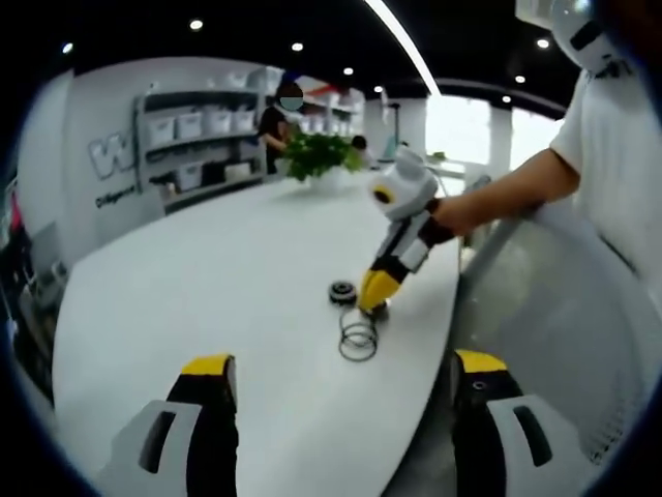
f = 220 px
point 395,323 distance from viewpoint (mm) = 277
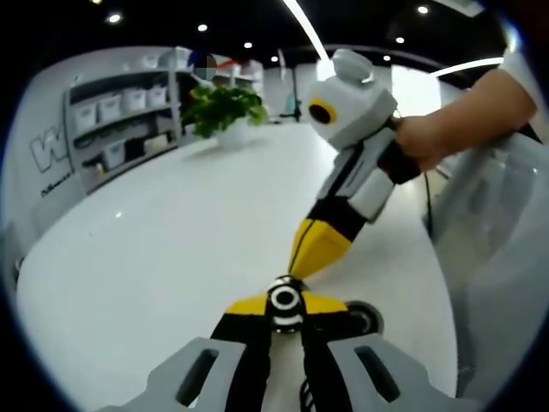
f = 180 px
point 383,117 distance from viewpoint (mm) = 110
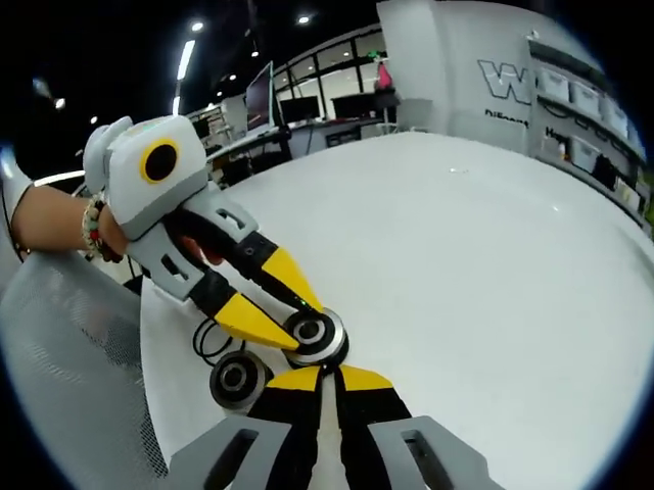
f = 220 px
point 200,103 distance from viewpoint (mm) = 3154
